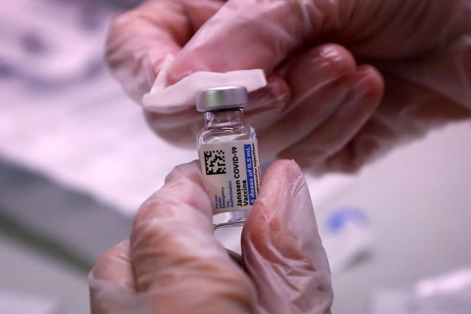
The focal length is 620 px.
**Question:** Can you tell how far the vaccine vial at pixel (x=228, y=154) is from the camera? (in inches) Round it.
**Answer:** 6

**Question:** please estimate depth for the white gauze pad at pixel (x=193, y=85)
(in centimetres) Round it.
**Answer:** 17

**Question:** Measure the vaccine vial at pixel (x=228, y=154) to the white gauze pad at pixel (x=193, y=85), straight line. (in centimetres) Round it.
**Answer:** 2

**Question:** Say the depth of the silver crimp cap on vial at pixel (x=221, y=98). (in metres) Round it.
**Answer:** 0.16

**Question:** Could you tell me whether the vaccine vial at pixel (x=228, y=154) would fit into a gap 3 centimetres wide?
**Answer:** yes

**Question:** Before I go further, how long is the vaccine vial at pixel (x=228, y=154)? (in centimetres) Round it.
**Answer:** 4

